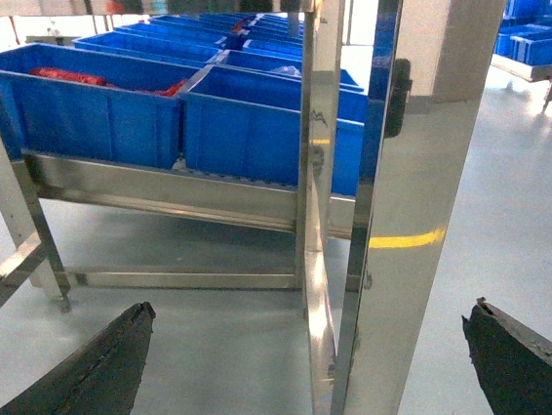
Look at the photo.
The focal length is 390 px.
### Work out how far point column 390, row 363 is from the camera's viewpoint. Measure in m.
0.232m

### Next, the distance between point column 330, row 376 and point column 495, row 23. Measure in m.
0.490m

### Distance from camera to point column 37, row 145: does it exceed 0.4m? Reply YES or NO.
YES

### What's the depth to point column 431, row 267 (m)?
0.197m

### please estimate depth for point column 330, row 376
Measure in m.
0.536m

